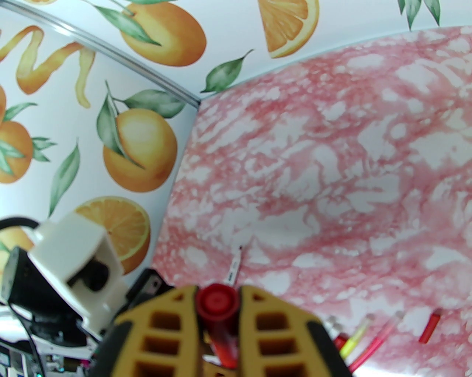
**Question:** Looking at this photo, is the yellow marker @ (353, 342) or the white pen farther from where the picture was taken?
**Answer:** The white pen.

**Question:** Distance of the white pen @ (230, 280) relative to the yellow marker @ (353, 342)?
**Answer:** 10.2 inches.

